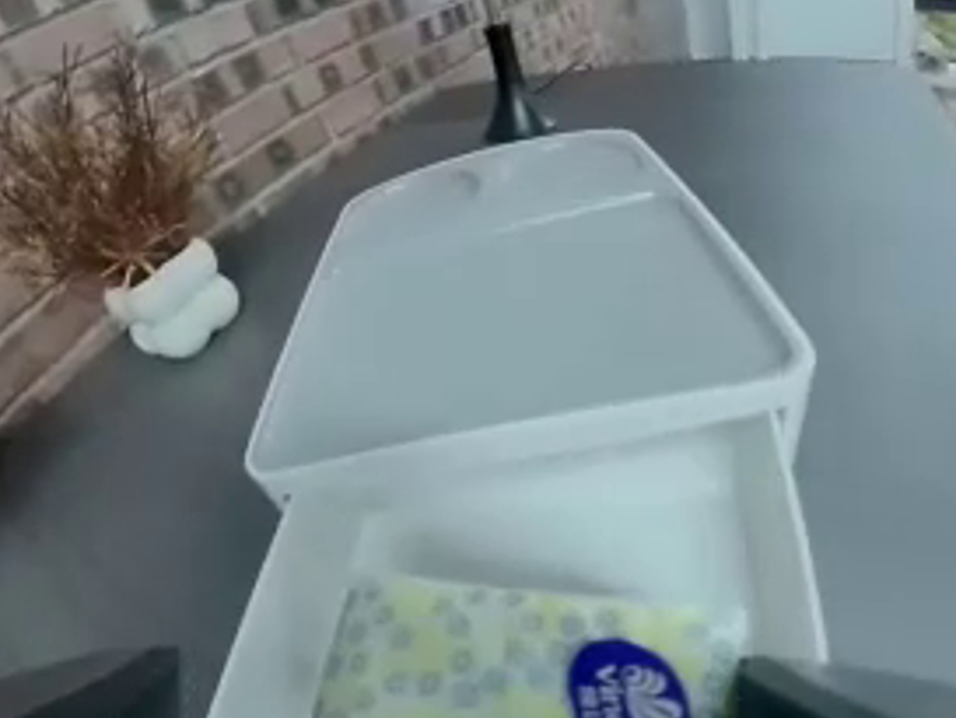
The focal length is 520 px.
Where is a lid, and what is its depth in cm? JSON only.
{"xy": [527, 299], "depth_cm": 20.5}
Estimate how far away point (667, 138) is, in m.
0.482
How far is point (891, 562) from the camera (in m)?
0.164
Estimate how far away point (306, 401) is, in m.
0.198
